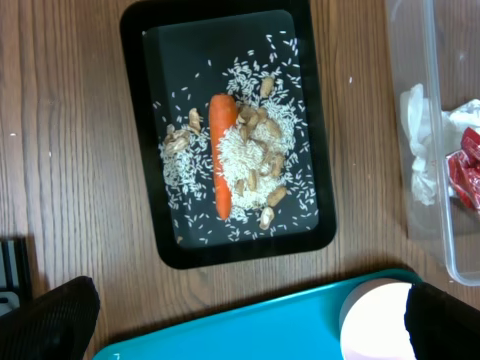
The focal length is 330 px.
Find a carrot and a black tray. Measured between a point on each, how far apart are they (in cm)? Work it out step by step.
Carrot: at (224, 114), depth ≈ 33.0 cm
Black tray: at (164, 50), depth ≈ 35.0 cm
Gap in the image plane ≈ 10.0 cm
Depth gap = 35.0 − 33.0 = 2.0 cm
Total distance = √(gap in the image plane² + depth gap²) = √(10.0² + 2.0²) = 10.2 cm
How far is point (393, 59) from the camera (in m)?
0.357
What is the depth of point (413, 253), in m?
0.379
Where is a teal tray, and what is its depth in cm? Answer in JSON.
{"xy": [284, 328], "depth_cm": 38.1}
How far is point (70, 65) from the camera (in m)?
0.352
